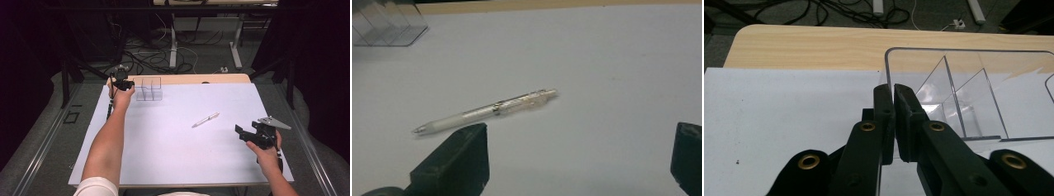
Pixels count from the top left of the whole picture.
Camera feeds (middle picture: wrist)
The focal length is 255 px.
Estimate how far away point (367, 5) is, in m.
0.36
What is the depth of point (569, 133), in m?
0.23
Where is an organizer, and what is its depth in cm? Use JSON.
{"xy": [371, 14], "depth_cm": 36.7}
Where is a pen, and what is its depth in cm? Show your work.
Pixel: (485, 110)
Edges: (417, 133), (556, 93)
Apparent size = √((556 − 417)² + (133 − 93)²) = 145 px
Physical size ≈ 14.3 cm
Distance from the camera = focal length × physical size / apparent size = 255 × 14.3 / 145 = 25.1 cm
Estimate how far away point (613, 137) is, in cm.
21.7
